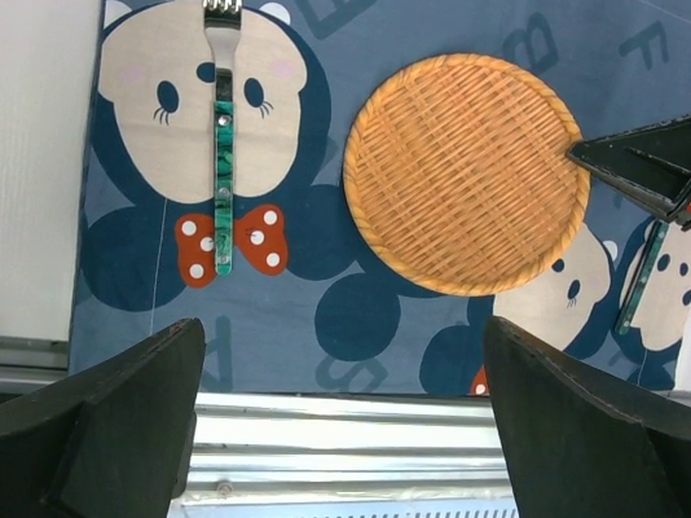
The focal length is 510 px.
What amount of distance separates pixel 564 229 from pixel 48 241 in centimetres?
36.3

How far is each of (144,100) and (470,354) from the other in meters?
0.322

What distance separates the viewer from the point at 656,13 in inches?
17.88

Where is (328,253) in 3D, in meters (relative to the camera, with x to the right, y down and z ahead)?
(-0.013, -0.004, 0.377)

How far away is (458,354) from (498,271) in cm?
8.6

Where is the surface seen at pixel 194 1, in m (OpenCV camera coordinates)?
(-0.095, -0.162, 0.317)

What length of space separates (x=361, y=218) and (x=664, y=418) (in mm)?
303

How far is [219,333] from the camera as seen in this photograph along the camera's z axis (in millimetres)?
358

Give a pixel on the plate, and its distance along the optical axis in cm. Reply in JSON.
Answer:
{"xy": [467, 170], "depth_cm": 38.9}

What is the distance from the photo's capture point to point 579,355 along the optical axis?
48.7cm

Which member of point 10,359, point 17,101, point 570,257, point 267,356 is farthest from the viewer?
point 570,257

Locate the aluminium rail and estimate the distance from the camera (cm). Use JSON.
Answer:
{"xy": [346, 426], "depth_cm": 41.0}

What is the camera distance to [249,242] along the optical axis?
355mm

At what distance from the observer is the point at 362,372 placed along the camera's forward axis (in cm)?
40.6

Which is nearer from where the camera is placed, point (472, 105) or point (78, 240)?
point (78, 240)

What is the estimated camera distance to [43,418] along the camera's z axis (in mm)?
75

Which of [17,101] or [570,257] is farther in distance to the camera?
[570,257]

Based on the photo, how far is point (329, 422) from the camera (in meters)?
0.404

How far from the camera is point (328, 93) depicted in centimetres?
35.7
